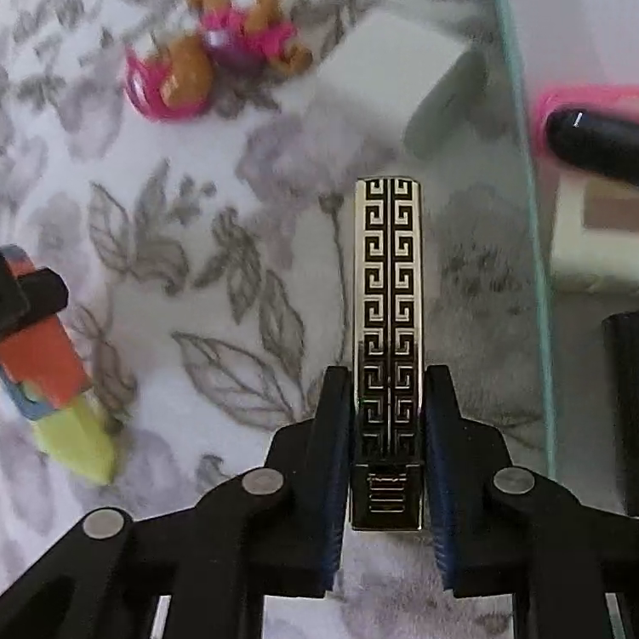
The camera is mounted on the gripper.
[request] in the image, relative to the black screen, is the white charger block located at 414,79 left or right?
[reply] left
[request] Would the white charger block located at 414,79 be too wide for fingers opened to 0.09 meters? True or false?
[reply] False.
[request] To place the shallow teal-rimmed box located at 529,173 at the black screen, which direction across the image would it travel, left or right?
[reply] right
